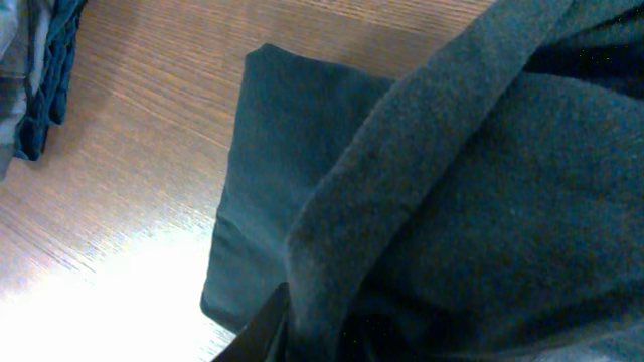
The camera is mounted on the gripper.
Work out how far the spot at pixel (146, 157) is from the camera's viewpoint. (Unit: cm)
Roughly 26.1 centimetres.
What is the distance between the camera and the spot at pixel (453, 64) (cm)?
13.1 centimetres or so.
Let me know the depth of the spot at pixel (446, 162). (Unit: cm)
About 13.2 centimetres from the camera.
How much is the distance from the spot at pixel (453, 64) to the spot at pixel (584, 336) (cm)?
~12.2 centimetres
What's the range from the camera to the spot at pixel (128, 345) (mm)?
Depth: 267 millimetres.
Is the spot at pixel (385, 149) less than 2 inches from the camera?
no
